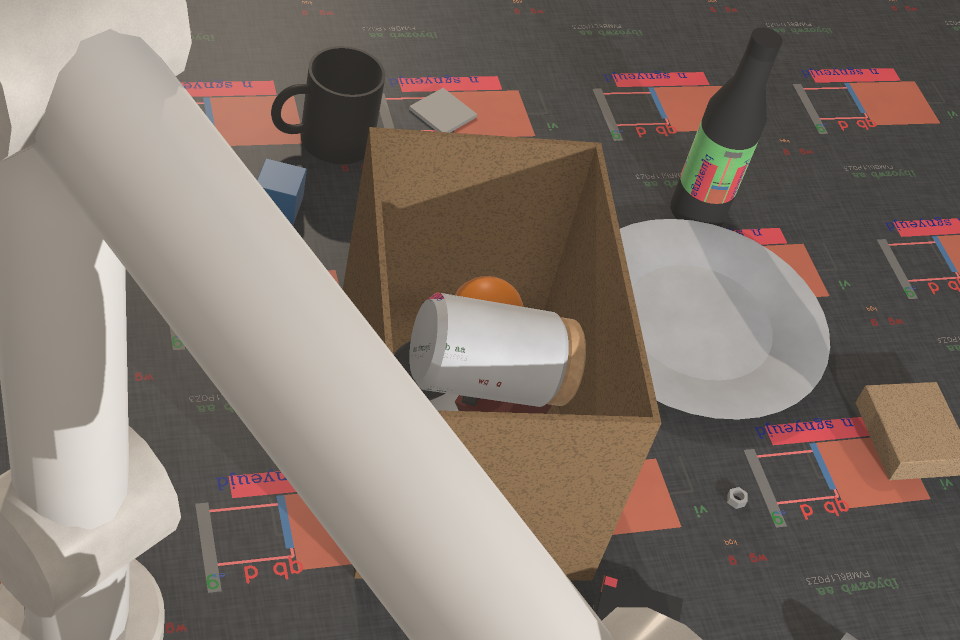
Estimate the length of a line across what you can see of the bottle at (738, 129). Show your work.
Physical size ≈ 5.9 cm
Endpoints: (703, 115), (758, 137)
Size in pixels = √((758 − 703)² + (137 − 115)²) = 59 px
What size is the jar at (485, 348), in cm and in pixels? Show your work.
Physical size ≈ 13.6 cm
Endpoints: (411, 338), (584, 363)
Size in pixels = √((584 − 411)² + (363 − 338)²) = 175 px
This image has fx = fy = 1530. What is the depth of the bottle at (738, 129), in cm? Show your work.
Depth = focal length × physical size / size in pixels = 1530 × 5.9 / 59 = 153.0 cm
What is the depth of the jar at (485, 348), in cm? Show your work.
Depth = focal length × physical size / size in pixels = 1530 × 13.6 / 175 = 118.9 cm
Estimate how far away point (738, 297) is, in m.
1.526
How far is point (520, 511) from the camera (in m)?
1.189
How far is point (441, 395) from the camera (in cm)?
131.1
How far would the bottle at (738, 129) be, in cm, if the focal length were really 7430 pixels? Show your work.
Depth = focal length × physical size / size in pixels = 7430 × 5.9 / 59 = 743.0 cm
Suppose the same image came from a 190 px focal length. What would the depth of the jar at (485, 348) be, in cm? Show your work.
Depth = focal length × physical size / size in pixels = 190 × 13.6 / 175 = 14.8 cm
